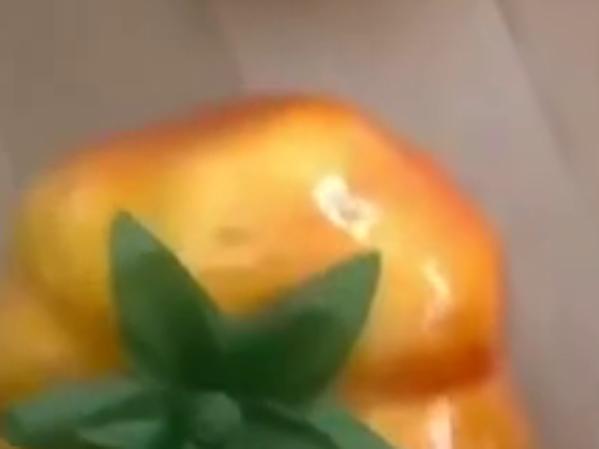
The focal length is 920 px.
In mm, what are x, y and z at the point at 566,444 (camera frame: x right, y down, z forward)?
(44, 37, 157)

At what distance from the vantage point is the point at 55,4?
0.175m

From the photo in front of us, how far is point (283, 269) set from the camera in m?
0.097

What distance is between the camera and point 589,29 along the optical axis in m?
0.166

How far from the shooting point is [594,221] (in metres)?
0.162

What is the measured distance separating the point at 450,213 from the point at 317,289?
2.0 centimetres

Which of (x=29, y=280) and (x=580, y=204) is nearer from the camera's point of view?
(x=29, y=280)

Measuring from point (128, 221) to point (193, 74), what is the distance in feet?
0.253

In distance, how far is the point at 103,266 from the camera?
0.098m

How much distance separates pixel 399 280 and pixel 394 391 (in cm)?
1.2

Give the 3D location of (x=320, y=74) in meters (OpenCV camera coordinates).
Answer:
(0.003, -0.027, 0.169)

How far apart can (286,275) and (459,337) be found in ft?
0.064

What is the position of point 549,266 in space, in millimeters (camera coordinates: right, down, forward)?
(42, 7, 161)

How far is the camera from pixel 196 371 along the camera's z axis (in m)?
0.095

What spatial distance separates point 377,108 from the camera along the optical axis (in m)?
0.167

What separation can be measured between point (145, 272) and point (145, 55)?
0.085m

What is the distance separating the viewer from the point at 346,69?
169mm

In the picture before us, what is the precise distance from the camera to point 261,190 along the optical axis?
10.0 cm

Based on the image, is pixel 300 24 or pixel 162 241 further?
pixel 300 24
